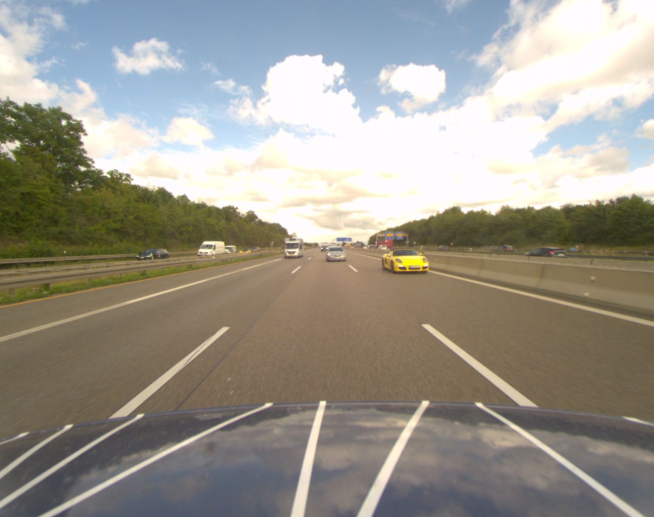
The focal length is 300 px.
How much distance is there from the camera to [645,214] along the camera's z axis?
154ft

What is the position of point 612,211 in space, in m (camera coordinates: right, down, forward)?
(51.28, -8.55, 55.08)

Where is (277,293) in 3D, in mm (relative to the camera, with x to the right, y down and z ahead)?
(-1779, 1239, 10799)

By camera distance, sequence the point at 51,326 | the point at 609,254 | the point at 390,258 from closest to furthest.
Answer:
the point at 51,326
the point at 390,258
the point at 609,254

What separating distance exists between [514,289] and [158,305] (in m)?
11.4

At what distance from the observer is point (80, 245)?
3162 cm

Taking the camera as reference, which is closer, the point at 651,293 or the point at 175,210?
the point at 651,293

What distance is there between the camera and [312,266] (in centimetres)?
2335

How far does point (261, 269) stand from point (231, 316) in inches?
592

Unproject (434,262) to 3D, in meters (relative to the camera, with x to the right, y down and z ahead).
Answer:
(6.44, 0.21, 18.41)

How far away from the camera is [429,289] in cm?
1077

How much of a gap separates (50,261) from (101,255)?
20.0 feet

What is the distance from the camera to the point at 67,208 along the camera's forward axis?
31.6 m

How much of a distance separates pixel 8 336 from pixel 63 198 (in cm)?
3608

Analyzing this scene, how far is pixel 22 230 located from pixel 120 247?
8.63 metres

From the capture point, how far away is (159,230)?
5025cm

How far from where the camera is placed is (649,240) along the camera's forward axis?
46.2 metres

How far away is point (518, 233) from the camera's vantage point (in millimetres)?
76307

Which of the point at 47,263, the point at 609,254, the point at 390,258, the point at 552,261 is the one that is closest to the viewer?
the point at 552,261

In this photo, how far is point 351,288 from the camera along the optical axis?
1126 cm

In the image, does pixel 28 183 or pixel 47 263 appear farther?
pixel 28 183

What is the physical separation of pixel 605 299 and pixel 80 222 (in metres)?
43.0

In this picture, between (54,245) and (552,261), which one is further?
(54,245)
